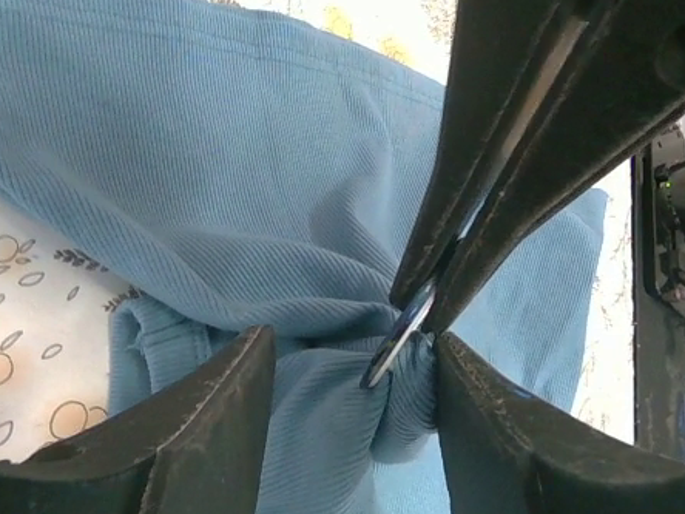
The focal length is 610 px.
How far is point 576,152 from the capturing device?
9.5cm

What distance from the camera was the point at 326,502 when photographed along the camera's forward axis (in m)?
0.155

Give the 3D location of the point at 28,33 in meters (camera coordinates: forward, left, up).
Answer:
(0.194, 0.100, 0.071)

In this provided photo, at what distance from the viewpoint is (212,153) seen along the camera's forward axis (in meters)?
0.227

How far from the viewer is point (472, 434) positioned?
94mm

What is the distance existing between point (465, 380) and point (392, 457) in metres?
0.062

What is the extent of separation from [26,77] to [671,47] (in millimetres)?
182

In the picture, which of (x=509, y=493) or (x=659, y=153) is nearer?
(x=509, y=493)

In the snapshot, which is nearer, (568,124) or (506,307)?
(568,124)

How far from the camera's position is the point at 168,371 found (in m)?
0.181

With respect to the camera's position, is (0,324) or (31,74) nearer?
(0,324)

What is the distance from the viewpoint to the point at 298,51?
26.9 centimetres

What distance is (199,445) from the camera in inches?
3.14

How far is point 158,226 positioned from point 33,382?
0.204 feet

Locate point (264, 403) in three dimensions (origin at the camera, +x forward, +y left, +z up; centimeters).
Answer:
(13.4, 1.7, -3.2)

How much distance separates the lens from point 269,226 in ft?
0.766

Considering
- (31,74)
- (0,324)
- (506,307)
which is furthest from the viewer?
(506,307)

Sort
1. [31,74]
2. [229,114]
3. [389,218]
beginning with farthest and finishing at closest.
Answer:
[389,218]
[229,114]
[31,74]

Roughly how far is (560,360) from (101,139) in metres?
0.239

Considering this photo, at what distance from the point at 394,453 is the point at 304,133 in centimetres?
14.9

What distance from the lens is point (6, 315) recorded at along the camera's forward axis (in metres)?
0.170

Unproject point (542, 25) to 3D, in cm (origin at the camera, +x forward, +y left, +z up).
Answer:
(8.7, -2.9, 3.3)

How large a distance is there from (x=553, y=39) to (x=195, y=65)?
173 millimetres
